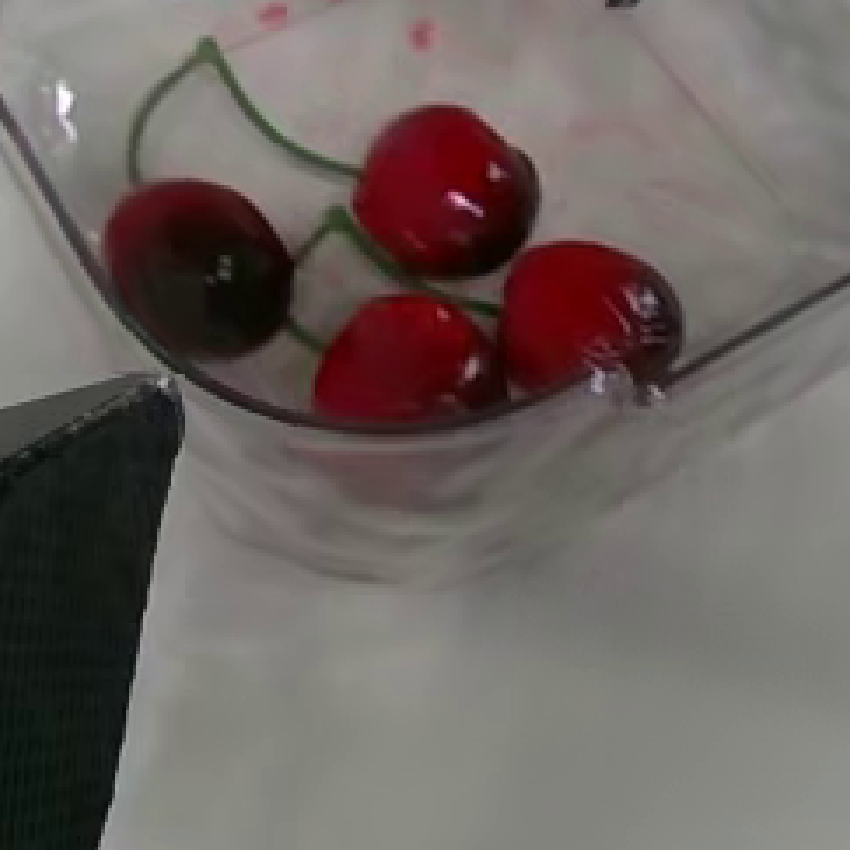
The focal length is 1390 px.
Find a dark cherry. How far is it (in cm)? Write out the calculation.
Location: (197, 264)
Edge pixels: (146, 186), (253, 346)
Apparent size = √((253 - 146)² + (346 - 186)²) = 192 px
Physical size ≈ 3.2 cm
Depth = focal length × physical size / apparent size = 1390 × 3.2 / 192 = 23.2 cm
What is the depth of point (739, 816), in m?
0.206
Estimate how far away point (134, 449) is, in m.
0.092
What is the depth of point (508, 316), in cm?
23.0
